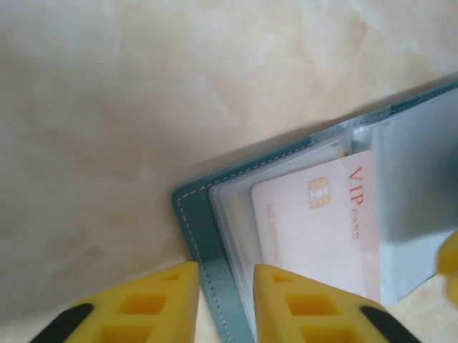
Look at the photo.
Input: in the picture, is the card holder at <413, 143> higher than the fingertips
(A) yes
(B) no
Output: A
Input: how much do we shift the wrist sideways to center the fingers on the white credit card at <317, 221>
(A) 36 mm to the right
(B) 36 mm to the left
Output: A
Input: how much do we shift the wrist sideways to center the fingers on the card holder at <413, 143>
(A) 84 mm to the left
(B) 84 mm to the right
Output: B
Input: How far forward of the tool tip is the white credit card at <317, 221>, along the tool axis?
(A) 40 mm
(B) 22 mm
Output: B
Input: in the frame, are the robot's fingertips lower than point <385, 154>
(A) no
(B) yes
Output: B
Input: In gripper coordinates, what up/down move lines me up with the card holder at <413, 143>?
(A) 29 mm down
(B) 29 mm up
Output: B
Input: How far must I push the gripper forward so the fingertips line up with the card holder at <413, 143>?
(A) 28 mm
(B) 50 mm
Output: B
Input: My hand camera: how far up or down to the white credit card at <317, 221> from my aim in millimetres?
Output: 7 mm up.
